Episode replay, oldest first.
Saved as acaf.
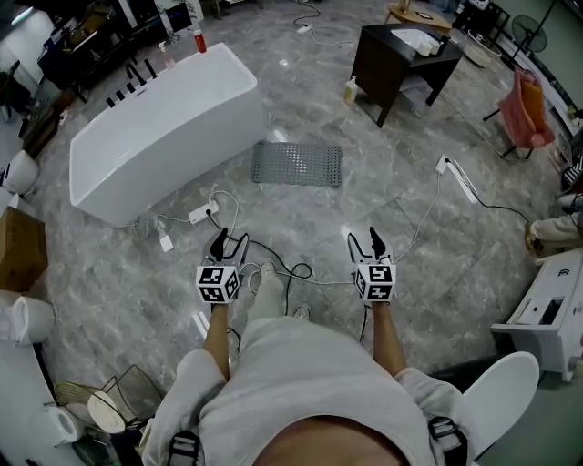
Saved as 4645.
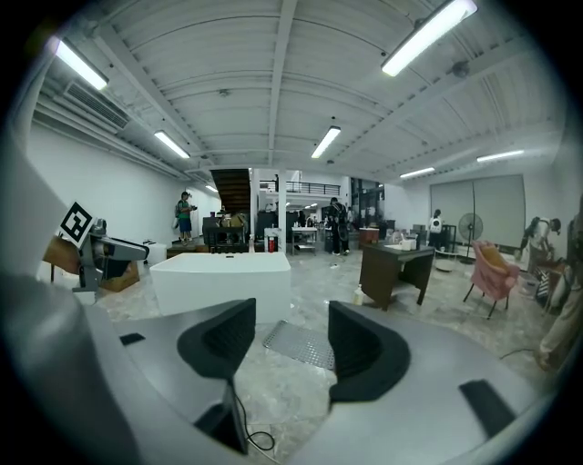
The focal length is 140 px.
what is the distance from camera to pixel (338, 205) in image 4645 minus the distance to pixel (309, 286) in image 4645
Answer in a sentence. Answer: The range offset of pixel (338, 205) in image 4645 beyond pixel (309, 286) in image 4645 is 179 centimetres.
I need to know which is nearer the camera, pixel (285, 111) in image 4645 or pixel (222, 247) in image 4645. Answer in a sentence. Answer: Of pixel (285, 111) in image 4645 and pixel (222, 247) in image 4645, the camera is closer to pixel (285, 111) in image 4645.
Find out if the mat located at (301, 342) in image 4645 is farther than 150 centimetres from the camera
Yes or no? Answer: no
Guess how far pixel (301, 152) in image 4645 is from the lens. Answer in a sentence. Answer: The range from the camera to pixel (301, 152) in image 4645 is 335 centimetres.
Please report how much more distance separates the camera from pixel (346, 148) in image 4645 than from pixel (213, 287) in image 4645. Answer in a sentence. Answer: Pixel (346, 148) in image 4645 is farther from the camera than pixel (213, 287) in image 4645 by 193 centimetres.
